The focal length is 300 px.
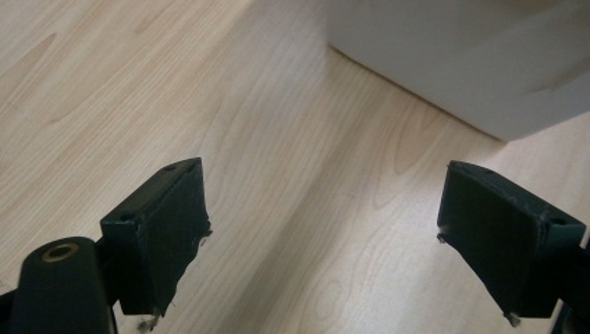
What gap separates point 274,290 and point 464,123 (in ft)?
0.570

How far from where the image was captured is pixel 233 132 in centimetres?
21.1

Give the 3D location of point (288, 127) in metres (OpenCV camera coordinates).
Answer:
(-0.003, -0.028, 0.212)

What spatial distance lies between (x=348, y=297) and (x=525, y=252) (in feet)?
0.419

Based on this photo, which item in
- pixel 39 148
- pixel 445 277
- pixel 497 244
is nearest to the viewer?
pixel 497 244

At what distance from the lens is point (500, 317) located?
0.591 ft

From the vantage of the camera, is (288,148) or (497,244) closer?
(497,244)

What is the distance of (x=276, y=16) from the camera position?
0.775 feet

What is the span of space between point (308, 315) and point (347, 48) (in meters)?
0.179

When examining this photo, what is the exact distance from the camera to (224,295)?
0.182 meters

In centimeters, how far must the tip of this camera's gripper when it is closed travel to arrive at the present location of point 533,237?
6.4

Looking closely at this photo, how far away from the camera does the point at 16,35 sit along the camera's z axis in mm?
232

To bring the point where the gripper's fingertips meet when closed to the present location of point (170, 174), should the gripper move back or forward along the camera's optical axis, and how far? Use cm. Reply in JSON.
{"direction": "back", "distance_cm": 2.6}

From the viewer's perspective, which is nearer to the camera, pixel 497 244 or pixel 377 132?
pixel 497 244

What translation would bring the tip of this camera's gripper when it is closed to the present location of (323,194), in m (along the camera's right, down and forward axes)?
(0.009, 0.012, 0.087)

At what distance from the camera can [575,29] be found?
12.3cm

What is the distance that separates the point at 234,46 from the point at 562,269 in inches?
8.85

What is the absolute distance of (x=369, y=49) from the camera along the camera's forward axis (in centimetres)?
20.3

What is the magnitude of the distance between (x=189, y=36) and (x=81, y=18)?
0.292ft

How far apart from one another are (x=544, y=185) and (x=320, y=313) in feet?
0.567

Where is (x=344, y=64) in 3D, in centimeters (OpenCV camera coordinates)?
(3.8, -7.6, 22.5)

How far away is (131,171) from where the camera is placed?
0.205 metres

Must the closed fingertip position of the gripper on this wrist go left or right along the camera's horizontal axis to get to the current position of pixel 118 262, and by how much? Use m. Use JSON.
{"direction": "left", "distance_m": 0.050}

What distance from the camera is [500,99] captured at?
17.6cm

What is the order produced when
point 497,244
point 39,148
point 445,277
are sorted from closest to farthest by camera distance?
point 497,244 < point 445,277 < point 39,148

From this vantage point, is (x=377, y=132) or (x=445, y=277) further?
(x=377, y=132)

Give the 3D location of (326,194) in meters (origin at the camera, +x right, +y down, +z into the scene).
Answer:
(0.022, 0.018, 0.200)
